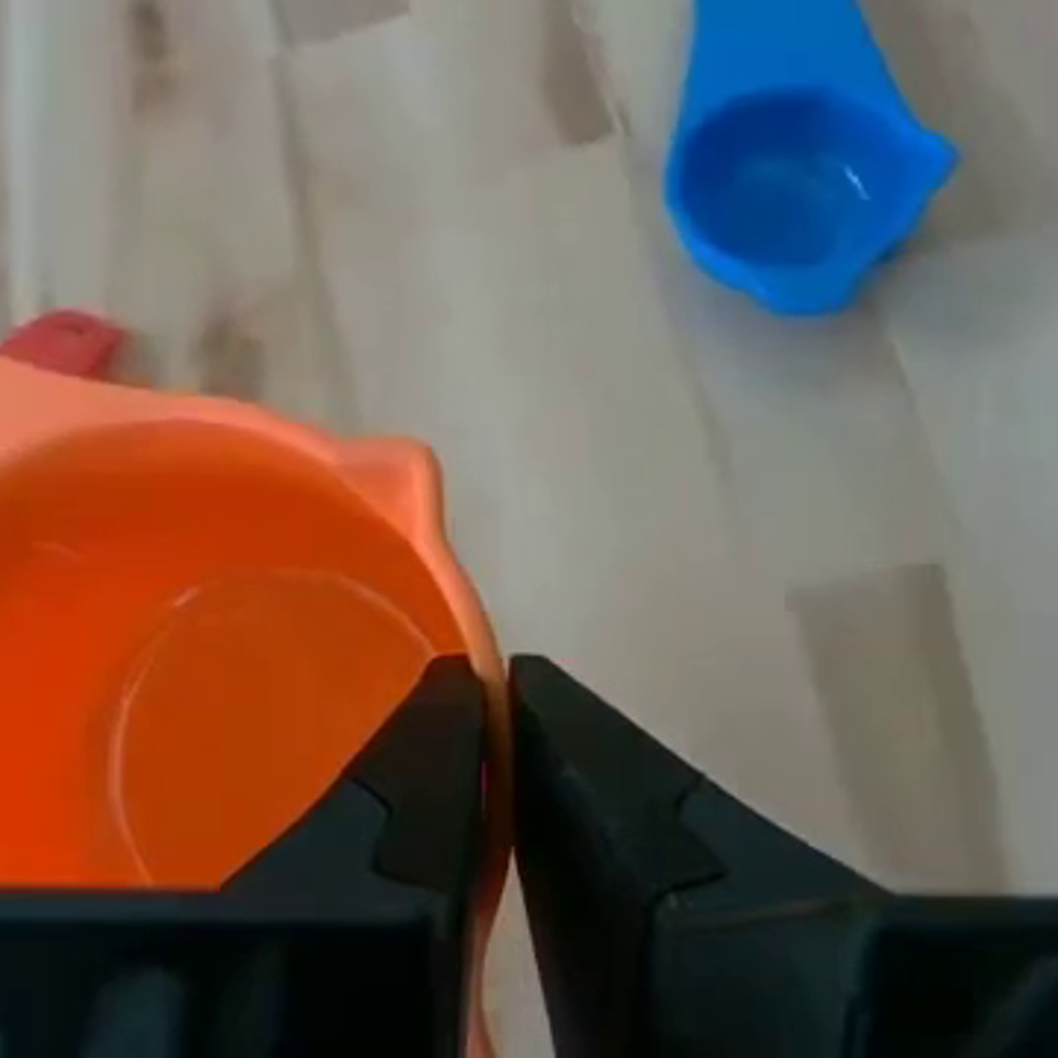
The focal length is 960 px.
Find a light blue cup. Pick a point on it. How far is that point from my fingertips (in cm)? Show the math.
Where the fingertips would meet: pixel (503, 703), depth ≈ 11.0 cm
Light blue cup: pixel (809, 171), depth ≈ 21.7 cm
Ahead = object depth - fingertip depth = 21.7 - 11.0 = 10.7 cm
Right of the fingertips ≈ 8.0 cm
Down from the fingertips ≈ -10.3 cm
Total distance = √(ahead² + right² + down²) = √(10.7² + 8.0² + (-10.3)²) = 16.9 cm
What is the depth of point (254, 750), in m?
0.13
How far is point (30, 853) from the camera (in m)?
0.13
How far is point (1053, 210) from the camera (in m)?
0.21
